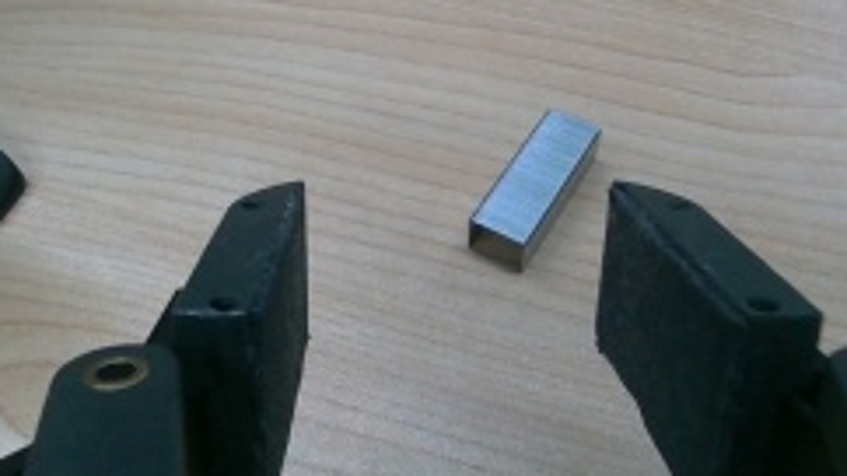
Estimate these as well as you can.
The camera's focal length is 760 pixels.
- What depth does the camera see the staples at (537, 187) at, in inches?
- 6.1in
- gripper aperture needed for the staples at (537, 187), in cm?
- 1.4cm
